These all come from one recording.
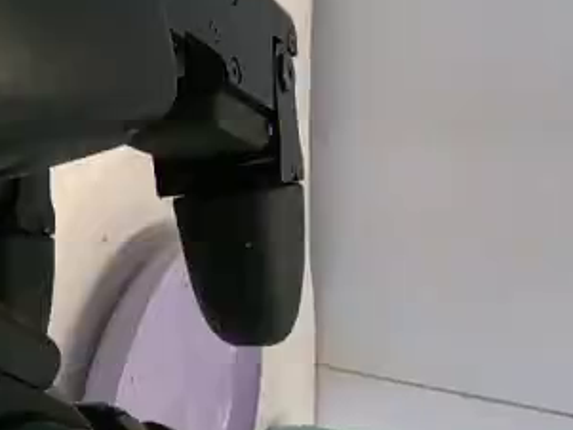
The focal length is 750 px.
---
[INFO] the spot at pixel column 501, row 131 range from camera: 0.600 m
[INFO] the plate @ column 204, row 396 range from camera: 0.433 m
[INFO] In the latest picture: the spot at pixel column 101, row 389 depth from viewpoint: 0.286 m
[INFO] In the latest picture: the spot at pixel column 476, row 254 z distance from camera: 0.636 m
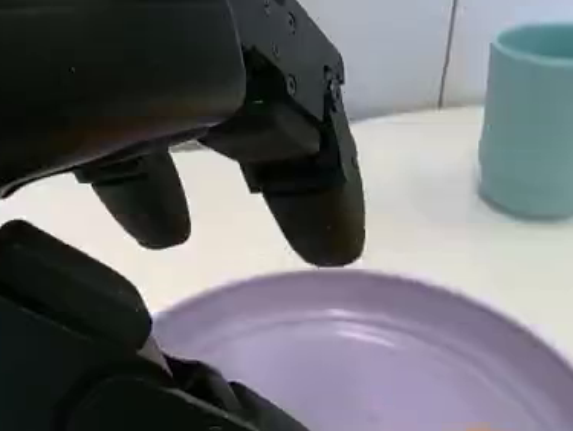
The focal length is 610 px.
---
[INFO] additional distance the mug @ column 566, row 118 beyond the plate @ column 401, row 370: 0.076 m
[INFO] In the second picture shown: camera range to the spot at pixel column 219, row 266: 0.343 m
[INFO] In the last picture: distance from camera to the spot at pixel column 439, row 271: 0.336 m
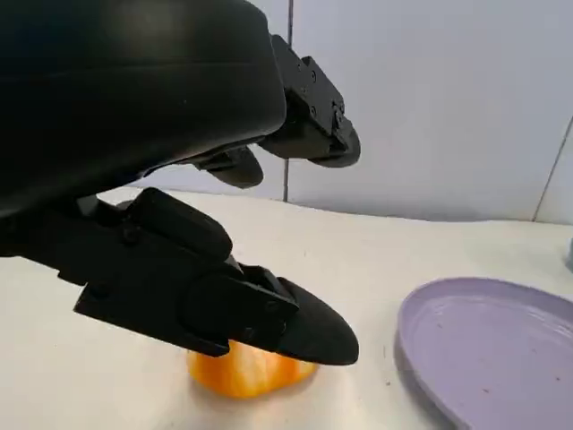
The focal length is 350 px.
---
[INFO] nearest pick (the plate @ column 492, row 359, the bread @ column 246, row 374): the bread
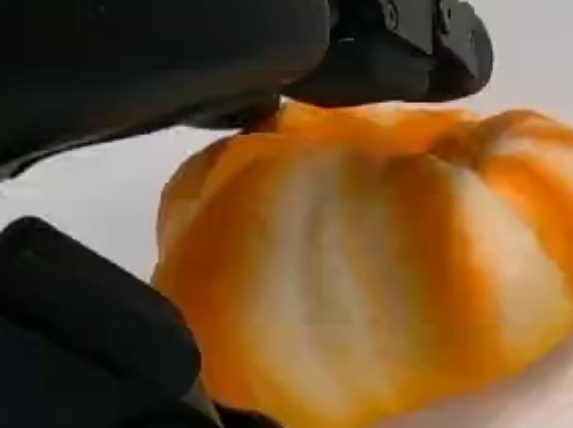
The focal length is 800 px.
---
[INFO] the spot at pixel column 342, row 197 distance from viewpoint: 0.149 m
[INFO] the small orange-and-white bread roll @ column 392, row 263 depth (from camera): 0.146 m
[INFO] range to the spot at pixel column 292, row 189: 0.150 m
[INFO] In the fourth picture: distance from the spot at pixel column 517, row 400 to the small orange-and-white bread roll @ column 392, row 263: 0.046 m
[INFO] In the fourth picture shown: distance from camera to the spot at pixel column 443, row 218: 0.146 m
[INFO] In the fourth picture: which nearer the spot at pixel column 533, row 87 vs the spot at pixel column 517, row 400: the spot at pixel column 517, row 400
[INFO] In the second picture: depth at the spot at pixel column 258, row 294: 0.295 m
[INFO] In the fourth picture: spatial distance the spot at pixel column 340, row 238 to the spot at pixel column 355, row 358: 0.023 m
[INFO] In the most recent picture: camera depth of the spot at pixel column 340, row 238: 0.147 m
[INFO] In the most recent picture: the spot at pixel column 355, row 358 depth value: 0.149 m
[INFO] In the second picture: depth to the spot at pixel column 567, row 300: 0.313 m
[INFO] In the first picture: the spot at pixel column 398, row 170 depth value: 0.639 m
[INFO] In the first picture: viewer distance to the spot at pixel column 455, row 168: 0.621 m
